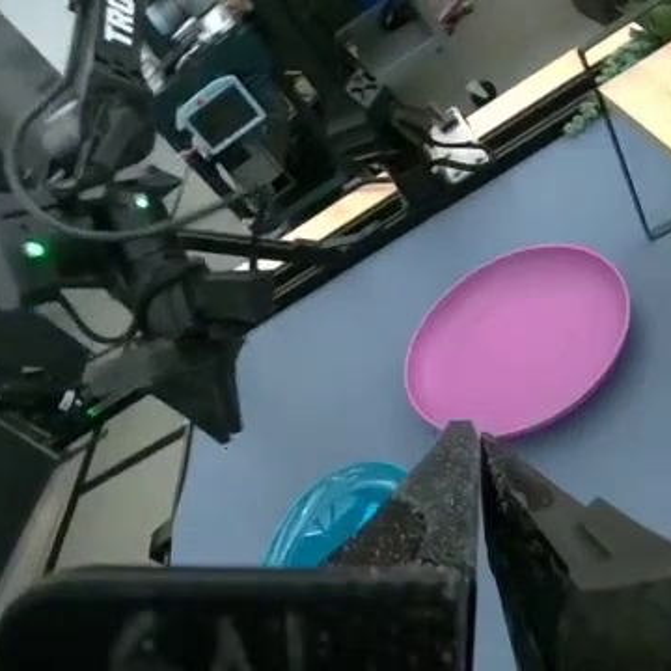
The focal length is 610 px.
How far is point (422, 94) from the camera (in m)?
3.02
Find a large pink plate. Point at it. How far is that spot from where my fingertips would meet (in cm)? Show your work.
Where the fingertips would meet: pixel (467, 443), depth ~ 10.9 cm
Large pink plate: pixel (520, 336), depth ~ 50.7 cm
Forward = object depth - fingertip depth = 50.7 - 10.9 = 39.8 cm
Right of the fingertips ~ 8.3 cm
Down from the fingertips ~ -2.2 cm
Straight-line distance = sqrt(forward**2 + right**2 + down**2) = sqrt(39.8**2 + 8.3**2 + (-2.2)**2) = 40.7 cm
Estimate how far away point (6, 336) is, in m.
2.91
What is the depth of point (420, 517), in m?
0.07
